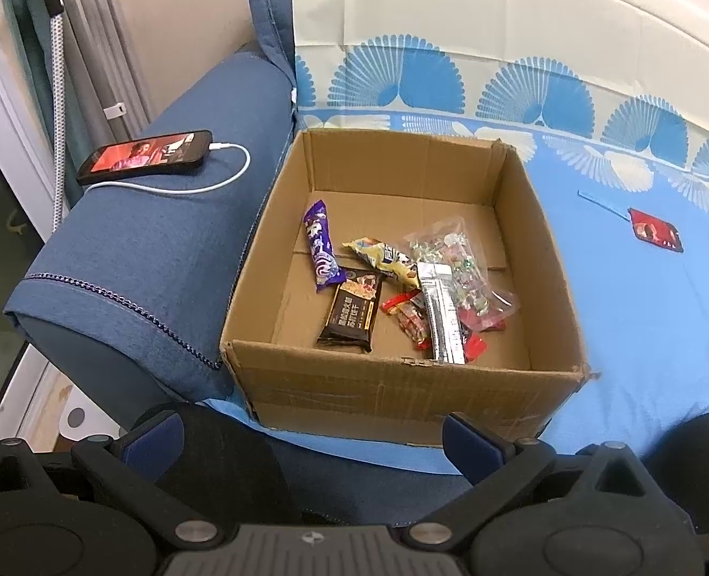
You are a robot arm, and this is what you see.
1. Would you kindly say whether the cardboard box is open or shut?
It is open.
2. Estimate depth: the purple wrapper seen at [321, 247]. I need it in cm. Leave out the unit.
45.4
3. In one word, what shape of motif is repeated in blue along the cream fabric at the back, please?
Fans
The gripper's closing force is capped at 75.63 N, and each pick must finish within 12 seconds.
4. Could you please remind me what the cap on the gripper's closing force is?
The gripper's closing force is capped at 75.63 N.
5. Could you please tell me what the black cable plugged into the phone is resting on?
The cable is white; it's on the blue armrest.
